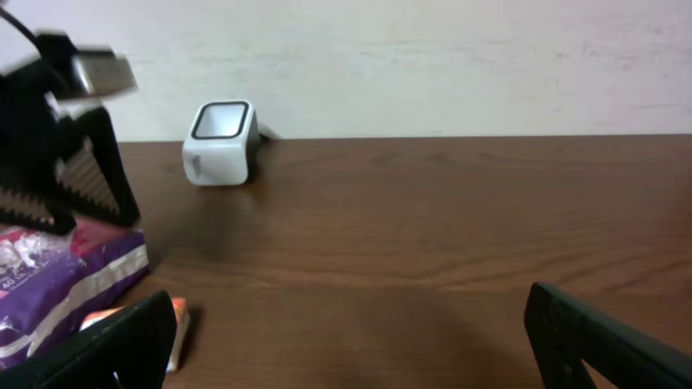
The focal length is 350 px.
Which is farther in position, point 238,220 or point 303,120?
point 303,120

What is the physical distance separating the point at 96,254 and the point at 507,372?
0.335 m

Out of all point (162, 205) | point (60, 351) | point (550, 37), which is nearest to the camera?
point (60, 351)

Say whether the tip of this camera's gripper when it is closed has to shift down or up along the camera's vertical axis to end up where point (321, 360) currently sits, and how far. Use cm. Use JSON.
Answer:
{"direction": "down", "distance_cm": 8.9}

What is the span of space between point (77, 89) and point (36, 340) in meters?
0.175

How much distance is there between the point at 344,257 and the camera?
351mm

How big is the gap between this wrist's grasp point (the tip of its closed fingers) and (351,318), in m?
0.206

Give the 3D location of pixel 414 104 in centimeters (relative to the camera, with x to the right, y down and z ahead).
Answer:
(11.6, -14.3, 56.6)

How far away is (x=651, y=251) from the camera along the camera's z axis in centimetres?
33.5

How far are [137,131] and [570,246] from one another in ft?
2.247

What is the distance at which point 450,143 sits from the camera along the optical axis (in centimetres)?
56.7

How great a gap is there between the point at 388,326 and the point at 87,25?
2.071 ft

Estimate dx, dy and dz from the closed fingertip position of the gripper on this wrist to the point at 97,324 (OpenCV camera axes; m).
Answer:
(-0.053, -0.006, -0.020)

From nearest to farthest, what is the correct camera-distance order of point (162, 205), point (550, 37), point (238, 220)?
point (238, 220) < point (162, 205) < point (550, 37)

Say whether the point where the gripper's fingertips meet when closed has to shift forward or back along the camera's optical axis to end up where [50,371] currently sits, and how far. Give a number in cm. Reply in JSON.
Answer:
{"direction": "back", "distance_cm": 3.4}

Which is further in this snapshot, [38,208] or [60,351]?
[38,208]

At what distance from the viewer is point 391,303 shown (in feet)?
0.985

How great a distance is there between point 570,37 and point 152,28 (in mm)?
621

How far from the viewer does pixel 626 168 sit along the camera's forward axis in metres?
0.474

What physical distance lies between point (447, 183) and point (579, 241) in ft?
0.532

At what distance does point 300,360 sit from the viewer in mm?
259

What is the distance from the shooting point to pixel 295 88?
0.569m

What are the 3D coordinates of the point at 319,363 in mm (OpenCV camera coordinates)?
(-17, 125, 256)

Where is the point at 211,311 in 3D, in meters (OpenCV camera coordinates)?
(-0.113, 0.103, 0.301)

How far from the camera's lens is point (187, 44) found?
547 mm

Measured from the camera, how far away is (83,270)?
11.05 inches

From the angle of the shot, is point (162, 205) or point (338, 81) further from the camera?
point (338, 81)
